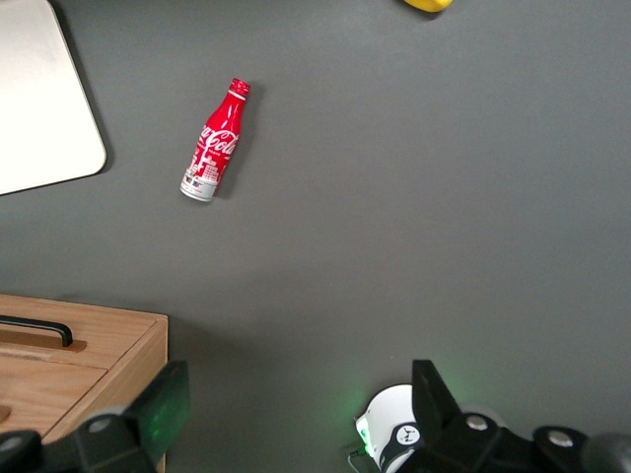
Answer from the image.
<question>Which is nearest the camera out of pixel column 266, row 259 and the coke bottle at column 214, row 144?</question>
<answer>coke bottle at column 214, row 144</answer>
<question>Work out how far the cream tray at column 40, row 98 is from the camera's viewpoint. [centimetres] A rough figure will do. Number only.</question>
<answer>59</answer>
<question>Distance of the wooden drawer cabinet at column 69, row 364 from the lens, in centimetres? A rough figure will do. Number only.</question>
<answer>52</answer>
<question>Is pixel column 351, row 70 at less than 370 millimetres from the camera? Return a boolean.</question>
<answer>false</answer>
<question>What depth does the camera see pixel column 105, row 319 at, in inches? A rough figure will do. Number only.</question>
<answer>25</answer>
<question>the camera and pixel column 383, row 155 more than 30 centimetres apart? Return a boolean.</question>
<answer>true</answer>
